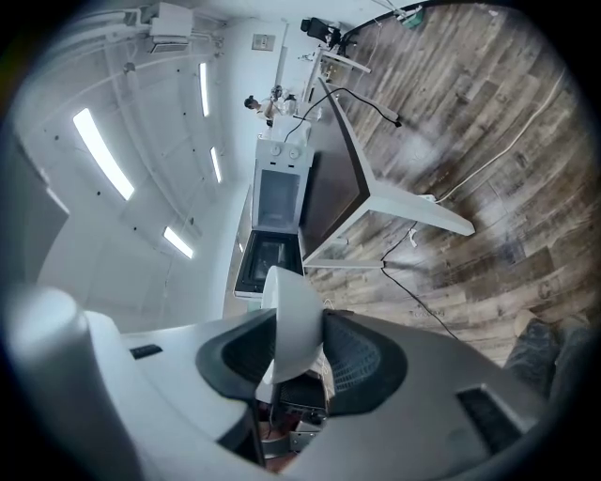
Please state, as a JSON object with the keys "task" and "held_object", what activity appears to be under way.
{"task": "apparently moving a bowl to or from an open microwave-like appliance", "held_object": "white bowl"}
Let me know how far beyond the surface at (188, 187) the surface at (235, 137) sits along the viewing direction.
0.61 m
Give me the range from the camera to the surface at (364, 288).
1.25 m
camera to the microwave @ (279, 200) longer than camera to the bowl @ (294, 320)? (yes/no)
yes
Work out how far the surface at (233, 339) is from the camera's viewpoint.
0.05 m
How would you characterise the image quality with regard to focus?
Somewhat soft, with blurred edges
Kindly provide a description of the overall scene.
A wide-angle view shows a gripper holding a white bowl in a room with white walls and a wood-patterned floor. A white, microwave-like appliance with its door open stands near a dark-topped table with white legs. Cables lie across the floor, and part of a person's legs is visible near the edge of the view.
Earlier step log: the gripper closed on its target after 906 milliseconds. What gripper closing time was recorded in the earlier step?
906 milliseconds
